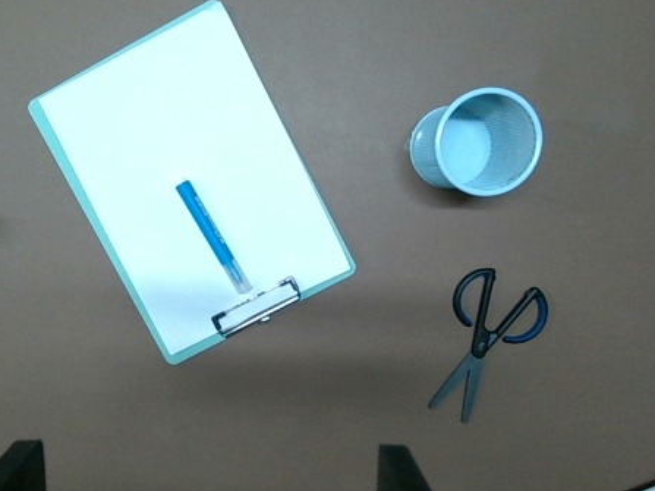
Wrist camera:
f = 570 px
Query: How much up-down offset separates the blue marker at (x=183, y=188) from the TCP's approach line in the tool frame? I need it in inches.
Result: up 3.0 in
Query: What's the sideways correction so the jaws line up with the blue marker? I need it in inches.
Result: left 2.2 in
Query: Going 39 in along the direction the fingers point: short of the blue marker still? (Y/N)
Result: N
